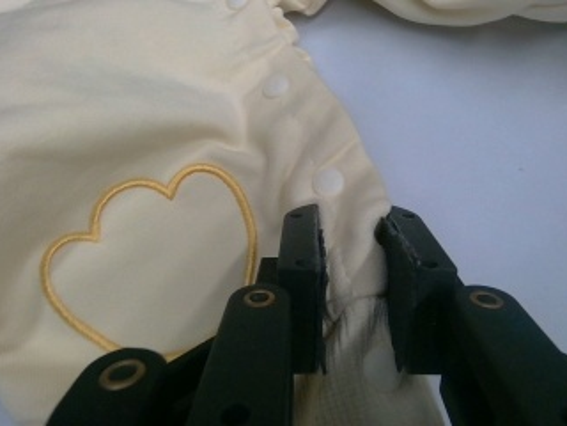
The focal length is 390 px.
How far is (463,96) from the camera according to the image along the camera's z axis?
0.507 ft

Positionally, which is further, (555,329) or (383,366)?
(555,329)

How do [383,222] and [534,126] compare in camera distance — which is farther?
[534,126]

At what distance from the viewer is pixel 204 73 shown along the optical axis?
128 mm

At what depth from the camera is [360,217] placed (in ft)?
0.297

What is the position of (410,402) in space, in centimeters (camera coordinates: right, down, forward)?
(2.5, 3.7, 7.3)

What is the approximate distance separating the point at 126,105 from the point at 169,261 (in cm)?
4.7

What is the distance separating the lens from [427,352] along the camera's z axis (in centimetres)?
7.1

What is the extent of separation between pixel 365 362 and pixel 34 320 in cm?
7.8

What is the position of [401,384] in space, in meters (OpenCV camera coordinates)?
(0.024, 0.034, 0.076)

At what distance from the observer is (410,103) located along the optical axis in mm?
154

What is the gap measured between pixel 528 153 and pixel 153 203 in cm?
13.8

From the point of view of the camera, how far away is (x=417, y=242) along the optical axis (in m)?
0.077

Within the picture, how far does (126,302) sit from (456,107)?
5.47 inches

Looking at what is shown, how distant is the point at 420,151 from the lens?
14.5 centimetres

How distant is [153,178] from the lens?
11.2 centimetres

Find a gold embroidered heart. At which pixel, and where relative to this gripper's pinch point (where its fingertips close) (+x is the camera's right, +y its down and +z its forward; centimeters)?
(153,247), offset (-5.3, 0.1, -0.9)

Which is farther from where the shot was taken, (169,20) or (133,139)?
(169,20)
